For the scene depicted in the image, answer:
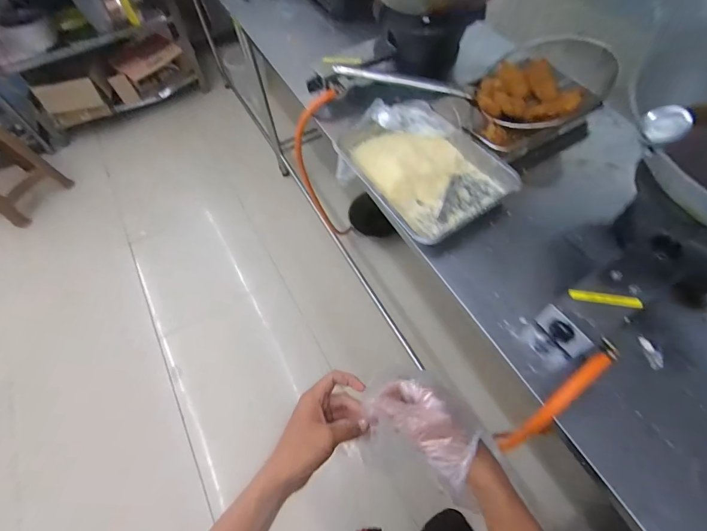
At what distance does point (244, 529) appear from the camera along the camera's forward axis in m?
0.345

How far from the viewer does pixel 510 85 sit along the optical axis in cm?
93.5

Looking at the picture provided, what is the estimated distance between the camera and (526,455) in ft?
3.994

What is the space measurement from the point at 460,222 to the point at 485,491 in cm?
53.0

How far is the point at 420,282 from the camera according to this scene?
1528mm

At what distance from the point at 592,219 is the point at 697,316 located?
28.1cm

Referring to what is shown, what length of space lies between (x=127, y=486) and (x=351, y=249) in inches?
63.29

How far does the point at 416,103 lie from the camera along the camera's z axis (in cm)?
94.0

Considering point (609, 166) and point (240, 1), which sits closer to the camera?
point (609, 166)

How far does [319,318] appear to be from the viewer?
172.7cm

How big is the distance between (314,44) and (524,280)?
117.5 centimetres

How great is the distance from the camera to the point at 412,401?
0.418 m

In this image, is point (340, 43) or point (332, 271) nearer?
point (340, 43)

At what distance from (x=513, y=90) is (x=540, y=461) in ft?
3.825

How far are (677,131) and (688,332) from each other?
1.502 ft

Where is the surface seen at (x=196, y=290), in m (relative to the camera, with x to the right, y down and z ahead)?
(-0.962, 0.152, 2.153)

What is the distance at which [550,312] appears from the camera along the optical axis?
638 millimetres

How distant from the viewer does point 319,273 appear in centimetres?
185.3

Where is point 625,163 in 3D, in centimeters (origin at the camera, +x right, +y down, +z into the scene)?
(63.9, -23.8, 82.8)

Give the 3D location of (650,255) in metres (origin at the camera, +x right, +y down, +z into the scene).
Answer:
(0.541, -0.018, 0.642)

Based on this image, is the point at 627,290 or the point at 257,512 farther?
the point at 627,290

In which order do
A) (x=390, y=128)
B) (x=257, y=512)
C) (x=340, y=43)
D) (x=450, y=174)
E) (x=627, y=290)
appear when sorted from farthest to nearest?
(x=340, y=43) → (x=390, y=128) → (x=450, y=174) → (x=627, y=290) → (x=257, y=512)

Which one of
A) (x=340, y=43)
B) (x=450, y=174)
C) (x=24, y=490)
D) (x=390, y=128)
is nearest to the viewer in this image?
(x=450, y=174)
